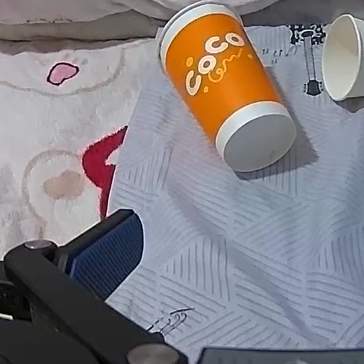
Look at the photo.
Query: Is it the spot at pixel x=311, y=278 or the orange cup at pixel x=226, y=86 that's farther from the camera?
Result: the orange cup at pixel x=226, y=86
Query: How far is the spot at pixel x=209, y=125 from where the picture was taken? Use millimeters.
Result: 352 millimeters
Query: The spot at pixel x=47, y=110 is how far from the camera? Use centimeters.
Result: 46.1 centimeters
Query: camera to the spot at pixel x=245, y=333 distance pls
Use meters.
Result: 0.271 meters
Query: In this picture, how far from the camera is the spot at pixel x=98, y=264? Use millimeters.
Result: 120 millimeters
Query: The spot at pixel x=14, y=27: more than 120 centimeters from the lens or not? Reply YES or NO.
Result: NO
